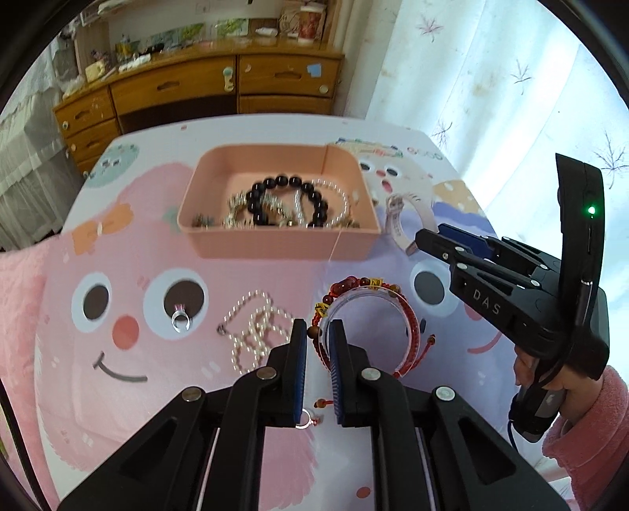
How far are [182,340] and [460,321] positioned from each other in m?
0.28

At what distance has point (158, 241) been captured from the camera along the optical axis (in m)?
0.22

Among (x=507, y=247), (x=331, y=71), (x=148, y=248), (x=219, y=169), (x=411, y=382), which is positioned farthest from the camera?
(x=331, y=71)

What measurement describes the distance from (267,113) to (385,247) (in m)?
0.75

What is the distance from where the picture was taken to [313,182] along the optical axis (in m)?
0.28

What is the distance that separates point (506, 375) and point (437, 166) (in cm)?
35.5

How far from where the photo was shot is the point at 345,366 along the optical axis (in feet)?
0.28

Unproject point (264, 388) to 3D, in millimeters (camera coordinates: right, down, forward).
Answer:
(-16, 39, 70)

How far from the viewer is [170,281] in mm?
201

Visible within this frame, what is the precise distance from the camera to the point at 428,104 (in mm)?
403

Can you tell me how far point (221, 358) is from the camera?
17.7cm

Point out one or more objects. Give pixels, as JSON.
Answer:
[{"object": "pearl necklace", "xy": [251, 330]}, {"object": "pale pink smartwatch", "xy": [397, 223]}, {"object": "silver ring", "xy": [181, 320]}, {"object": "small ring", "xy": [306, 421]}, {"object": "black bead bracelet", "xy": [289, 182]}, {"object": "cartoon-print mat", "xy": [117, 412]}]

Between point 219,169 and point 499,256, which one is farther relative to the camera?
point 219,169

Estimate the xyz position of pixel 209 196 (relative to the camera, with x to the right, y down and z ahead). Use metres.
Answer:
(-0.114, -0.077, 0.241)

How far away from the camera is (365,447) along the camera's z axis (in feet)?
0.51

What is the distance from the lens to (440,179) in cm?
34.8

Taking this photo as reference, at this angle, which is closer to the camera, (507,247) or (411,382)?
(507,247)

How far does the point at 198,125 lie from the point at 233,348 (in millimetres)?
374
